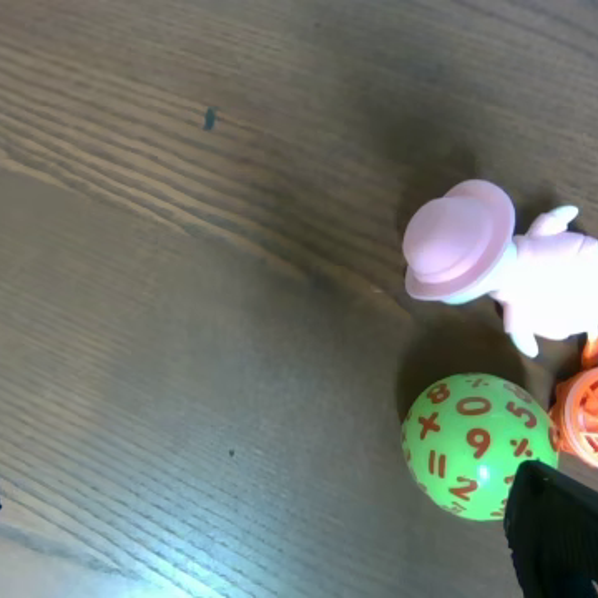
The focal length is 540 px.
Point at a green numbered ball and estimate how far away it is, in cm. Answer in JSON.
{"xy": [475, 424], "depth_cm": 22.5}
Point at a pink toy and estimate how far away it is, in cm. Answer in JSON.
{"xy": [553, 276], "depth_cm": 25.8}
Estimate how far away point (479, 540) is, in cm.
27.5
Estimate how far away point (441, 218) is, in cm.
26.0
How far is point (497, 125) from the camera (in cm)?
31.7
